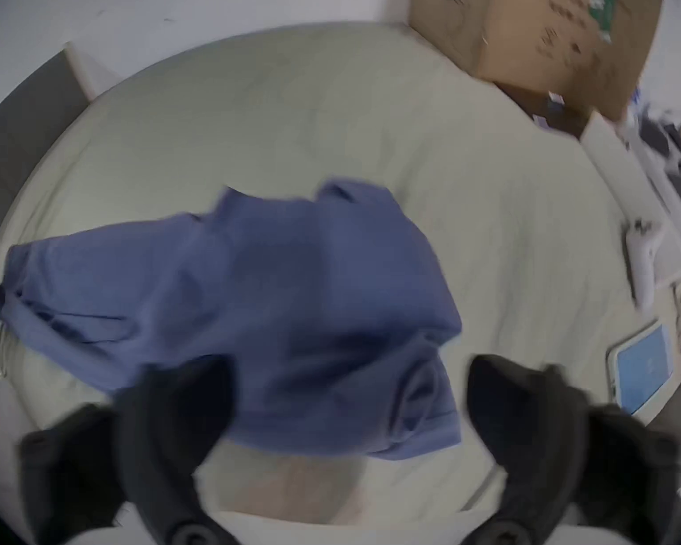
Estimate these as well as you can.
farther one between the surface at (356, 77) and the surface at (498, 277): surface at (356, 77)
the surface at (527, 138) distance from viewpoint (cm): 24.7
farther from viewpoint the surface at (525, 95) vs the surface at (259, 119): surface at (525, 95)
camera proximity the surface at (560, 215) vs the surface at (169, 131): surface at (560, 215)
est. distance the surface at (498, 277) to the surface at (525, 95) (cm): 45.0
